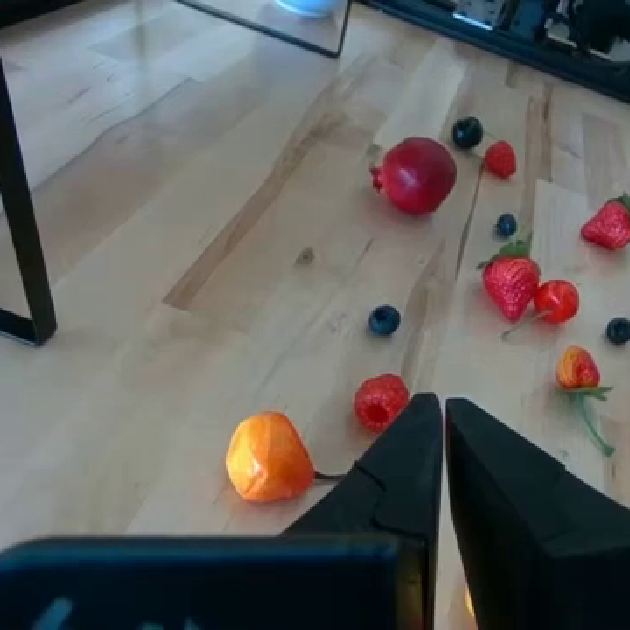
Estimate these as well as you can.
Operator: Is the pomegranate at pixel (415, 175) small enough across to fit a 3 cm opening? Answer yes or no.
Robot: no
